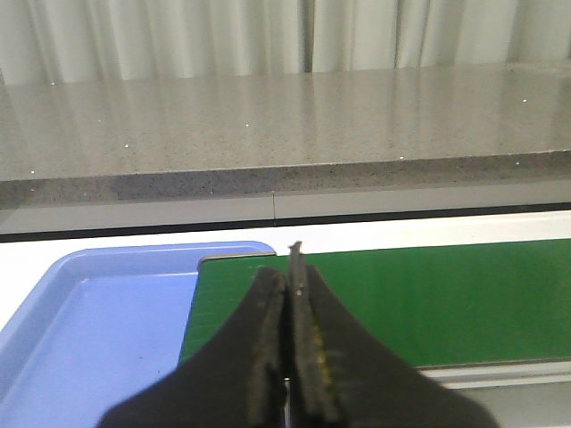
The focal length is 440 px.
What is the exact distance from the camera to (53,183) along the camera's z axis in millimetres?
563

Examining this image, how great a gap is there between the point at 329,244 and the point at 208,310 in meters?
0.239

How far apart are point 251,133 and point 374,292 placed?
378 millimetres

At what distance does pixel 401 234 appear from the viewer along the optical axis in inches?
23.09

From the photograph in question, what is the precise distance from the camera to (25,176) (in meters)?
0.565

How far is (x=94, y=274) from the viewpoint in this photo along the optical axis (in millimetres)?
510

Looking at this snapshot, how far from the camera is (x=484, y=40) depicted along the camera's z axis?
1.001 m

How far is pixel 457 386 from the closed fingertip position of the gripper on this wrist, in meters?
0.264

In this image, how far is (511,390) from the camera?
1.091 ft

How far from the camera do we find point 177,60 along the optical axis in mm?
1013

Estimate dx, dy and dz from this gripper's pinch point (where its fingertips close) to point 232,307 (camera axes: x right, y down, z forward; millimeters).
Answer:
(-45, 61, 256)

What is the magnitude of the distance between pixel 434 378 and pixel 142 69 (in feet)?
3.059

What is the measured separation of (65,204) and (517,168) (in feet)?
1.951

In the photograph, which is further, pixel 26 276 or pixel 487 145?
pixel 487 145

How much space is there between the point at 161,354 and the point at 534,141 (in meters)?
0.544

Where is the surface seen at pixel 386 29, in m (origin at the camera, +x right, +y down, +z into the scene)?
(0.226, -0.373, 0.992)

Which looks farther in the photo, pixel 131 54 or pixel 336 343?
pixel 131 54

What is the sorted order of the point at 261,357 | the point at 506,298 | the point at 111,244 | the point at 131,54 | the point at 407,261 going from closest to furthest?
the point at 261,357
the point at 506,298
the point at 407,261
the point at 111,244
the point at 131,54

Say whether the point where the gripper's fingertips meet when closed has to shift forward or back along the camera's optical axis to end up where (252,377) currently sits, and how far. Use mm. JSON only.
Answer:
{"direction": "back", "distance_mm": 54}

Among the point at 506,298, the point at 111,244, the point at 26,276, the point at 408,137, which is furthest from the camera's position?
the point at 408,137

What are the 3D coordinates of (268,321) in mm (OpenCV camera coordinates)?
(-3, 24, 83)

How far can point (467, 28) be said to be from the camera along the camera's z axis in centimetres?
98.9

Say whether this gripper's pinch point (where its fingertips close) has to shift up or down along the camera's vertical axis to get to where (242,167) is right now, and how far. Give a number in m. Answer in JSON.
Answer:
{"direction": "up", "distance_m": 0.071}

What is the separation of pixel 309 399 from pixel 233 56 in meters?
0.999

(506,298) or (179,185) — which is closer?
(506,298)

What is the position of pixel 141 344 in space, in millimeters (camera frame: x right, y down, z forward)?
(-138, 142, 423)

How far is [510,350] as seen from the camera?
322mm
